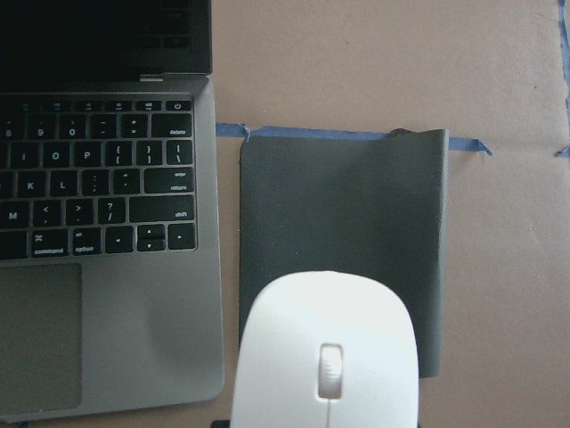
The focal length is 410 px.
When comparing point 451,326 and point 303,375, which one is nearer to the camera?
point 303,375

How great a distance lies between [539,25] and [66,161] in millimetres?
387

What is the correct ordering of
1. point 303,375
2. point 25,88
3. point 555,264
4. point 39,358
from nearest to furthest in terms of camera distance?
point 303,375
point 39,358
point 25,88
point 555,264

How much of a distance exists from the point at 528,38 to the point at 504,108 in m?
0.069

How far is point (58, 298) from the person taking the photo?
25.6 centimetres

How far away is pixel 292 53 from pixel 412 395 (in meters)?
0.259

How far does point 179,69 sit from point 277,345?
0.217 m

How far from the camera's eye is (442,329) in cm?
29.8

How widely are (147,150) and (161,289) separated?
92 mm

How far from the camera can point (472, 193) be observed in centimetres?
31.7

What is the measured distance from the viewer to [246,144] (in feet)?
0.962

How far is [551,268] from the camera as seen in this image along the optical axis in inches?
12.54

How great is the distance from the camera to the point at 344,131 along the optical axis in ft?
1.008

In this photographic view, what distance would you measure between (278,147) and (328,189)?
0.047 m

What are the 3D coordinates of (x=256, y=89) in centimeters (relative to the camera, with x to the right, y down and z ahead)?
(-2.1, -9.2, 30.1)

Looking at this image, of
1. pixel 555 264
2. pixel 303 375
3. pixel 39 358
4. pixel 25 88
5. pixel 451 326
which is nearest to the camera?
pixel 303 375

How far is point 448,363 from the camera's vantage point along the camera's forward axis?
0.295 metres

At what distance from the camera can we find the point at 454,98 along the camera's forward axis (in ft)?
1.069

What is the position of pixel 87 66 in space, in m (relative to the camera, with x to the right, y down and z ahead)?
(-0.126, -0.096, 0.264)

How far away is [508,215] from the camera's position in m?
0.319

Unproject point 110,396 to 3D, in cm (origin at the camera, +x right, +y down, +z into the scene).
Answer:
(-10.7, 11.0, 25.3)

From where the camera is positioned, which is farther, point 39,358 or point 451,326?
point 451,326

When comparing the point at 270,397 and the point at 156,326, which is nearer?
the point at 270,397
